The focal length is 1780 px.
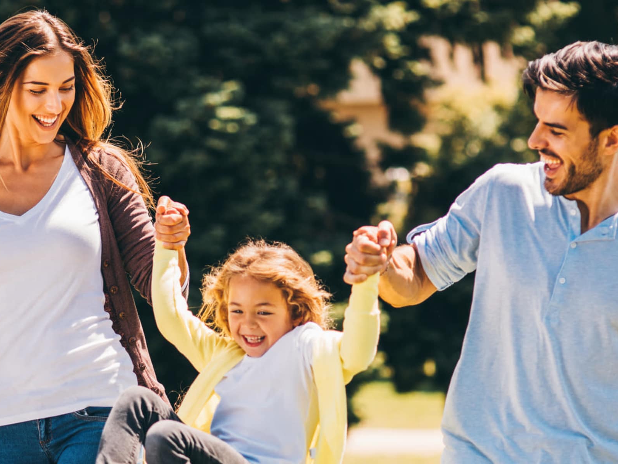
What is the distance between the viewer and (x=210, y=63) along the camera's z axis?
45.6 feet

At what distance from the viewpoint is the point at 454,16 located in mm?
16240

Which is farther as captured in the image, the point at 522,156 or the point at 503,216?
the point at 522,156

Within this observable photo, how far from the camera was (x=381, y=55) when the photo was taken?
16.5 metres

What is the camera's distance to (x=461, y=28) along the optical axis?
16.3 meters

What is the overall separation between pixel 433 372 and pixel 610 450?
41.9ft

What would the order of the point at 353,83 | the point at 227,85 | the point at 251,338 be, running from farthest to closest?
the point at 353,83, the point at 227,85, the point at 251,338

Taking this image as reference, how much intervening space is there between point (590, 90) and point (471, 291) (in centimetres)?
1161

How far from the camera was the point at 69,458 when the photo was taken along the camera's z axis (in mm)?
4983

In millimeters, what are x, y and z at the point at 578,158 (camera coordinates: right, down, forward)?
(715, -194, 4730)

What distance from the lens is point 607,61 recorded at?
4.81m

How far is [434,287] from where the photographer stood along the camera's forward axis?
524cm

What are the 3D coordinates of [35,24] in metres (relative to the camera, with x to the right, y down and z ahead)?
(-0.84, -0.64, 5.45)

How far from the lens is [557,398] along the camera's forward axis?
4.60 m

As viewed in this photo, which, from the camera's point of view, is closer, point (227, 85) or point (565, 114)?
point (565, 114)

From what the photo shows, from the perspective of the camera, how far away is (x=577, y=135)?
4738 millimetres

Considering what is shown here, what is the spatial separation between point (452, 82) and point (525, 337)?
32.7 meters

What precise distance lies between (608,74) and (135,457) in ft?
5.39

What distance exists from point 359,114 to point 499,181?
3361cm

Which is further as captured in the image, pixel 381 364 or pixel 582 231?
pixel 381 364

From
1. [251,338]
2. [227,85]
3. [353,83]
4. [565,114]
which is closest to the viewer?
[565,114]

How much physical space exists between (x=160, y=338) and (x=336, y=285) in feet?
6.10

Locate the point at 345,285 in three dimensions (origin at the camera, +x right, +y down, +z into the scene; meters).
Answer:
(0.31, 0.44, 14.72)
